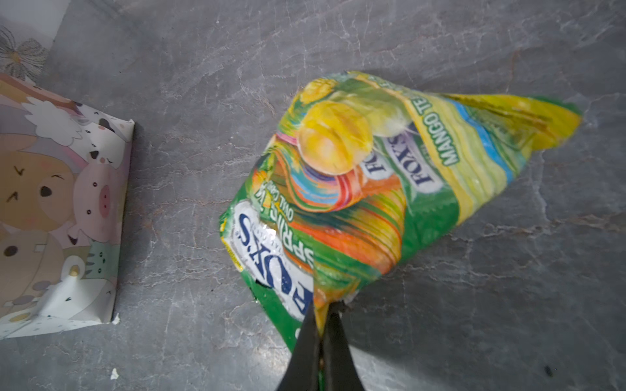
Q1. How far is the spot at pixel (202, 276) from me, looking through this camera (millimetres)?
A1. approx. 177mm

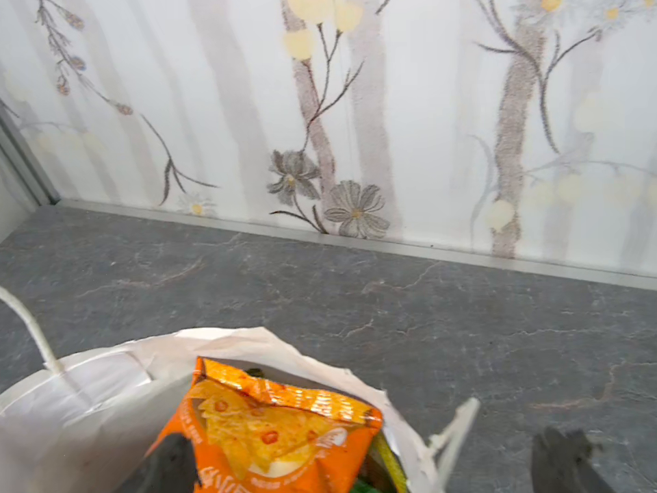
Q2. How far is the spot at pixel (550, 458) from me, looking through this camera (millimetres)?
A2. approx. 92mm

